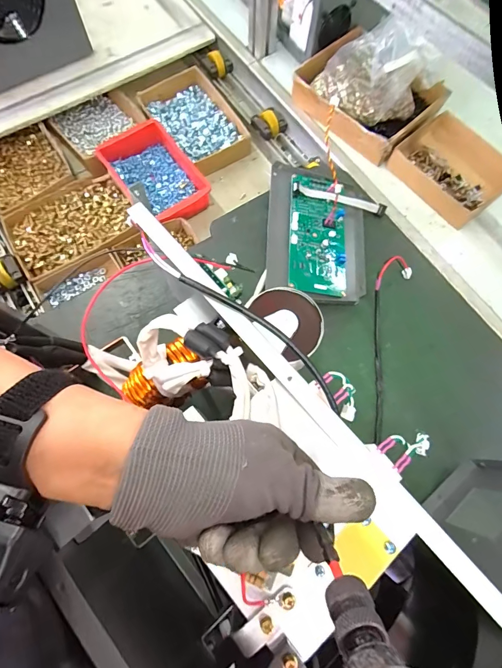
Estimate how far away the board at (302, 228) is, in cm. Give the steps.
Edges: (320, 166), (319, 302)
Real size ~ 21.4 cm
Size in the image = sqrt((320 - 319)**2 + (302 - 166)**2) = 136 px
Focal length ~ 360 px
Distance = focal length * real size / size in the image = 360 * 21.4 / 136 = 56.6 cm
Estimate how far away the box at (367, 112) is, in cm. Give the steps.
Edges: (324, 48), (410, 134)
Real size ~ 20.8 cm
Size in the image = sqrt((410 - 324)**2 + (134 - 48)**2) = 122 px
Distance = focal length * real size / size in the image = 360 * 20.8 / 122 = 61.4 cm
